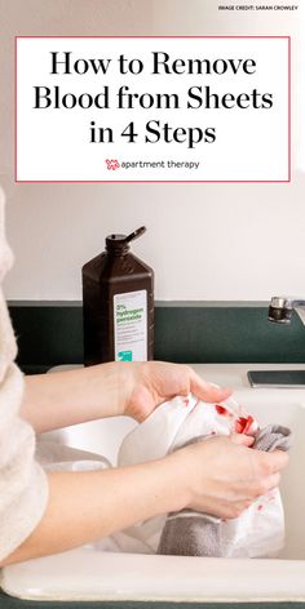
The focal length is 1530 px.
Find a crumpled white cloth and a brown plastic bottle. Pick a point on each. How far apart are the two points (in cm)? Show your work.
Crumpled white cloth: pixel (177, 435), depth ≈ 199.7 cm
Brown plastic bottle: pixel (118, 305), depth ≈ 218.9 cm
Difference across the image ≈ 18.9 cm
Depth difference = 218.9 - 199.7 = 19.2 cm
Distance = sqrt(difference across the image^2 + depth difference^2) = sqrt(18.9^2 + 19.2^2) = 26.9 cm
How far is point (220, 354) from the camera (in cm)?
234.1
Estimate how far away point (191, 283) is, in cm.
233.4
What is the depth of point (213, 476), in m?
1.826
